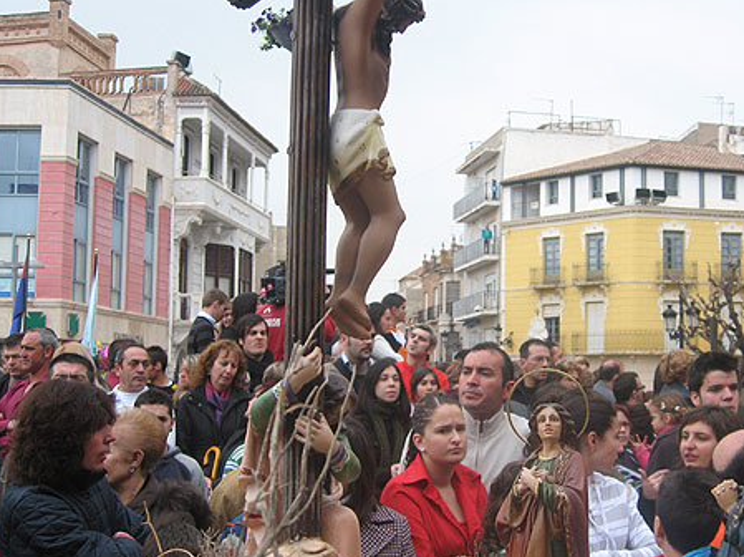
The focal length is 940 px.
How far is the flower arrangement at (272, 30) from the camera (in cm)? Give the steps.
Endpoints: (270, 8), (270, 49)
Actual size ≈ 14.4 cm
Size in pixels = 49 - 8 = 41 px
Distance from the camera = focal length × actual size / size in pixels = 940 × 14.4 / 41 = 330.1 cm
